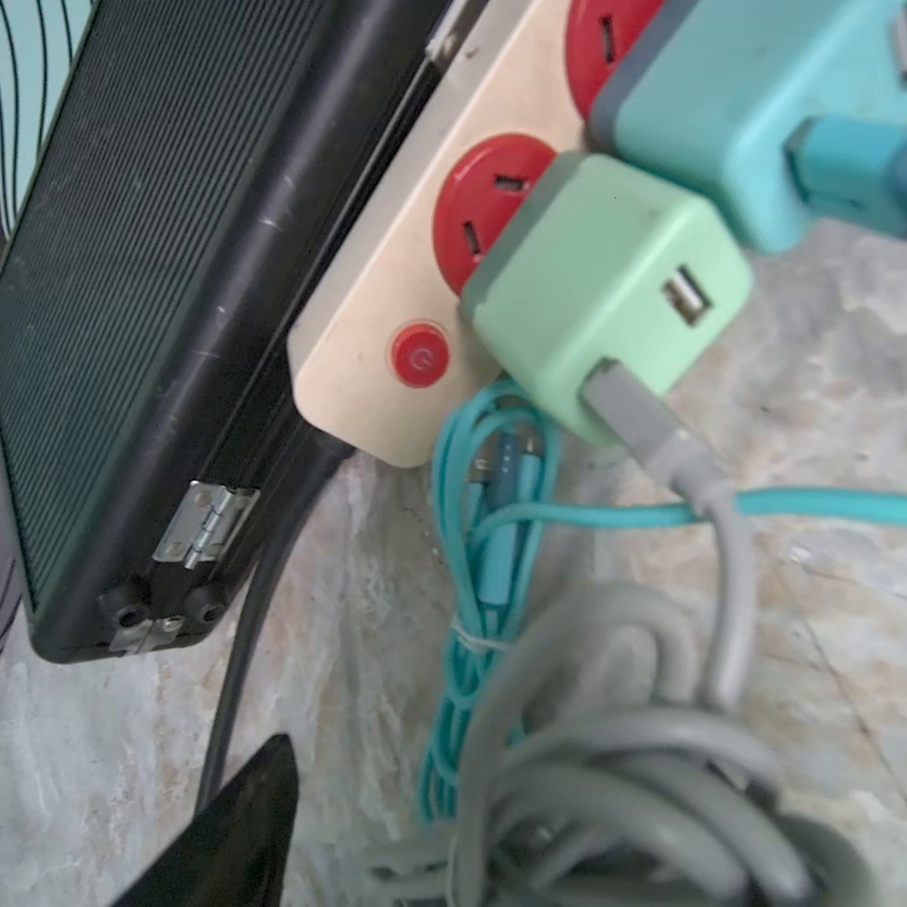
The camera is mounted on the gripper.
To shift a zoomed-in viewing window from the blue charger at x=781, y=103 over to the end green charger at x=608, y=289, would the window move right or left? left
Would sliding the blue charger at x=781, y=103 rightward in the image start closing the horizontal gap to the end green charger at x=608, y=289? no
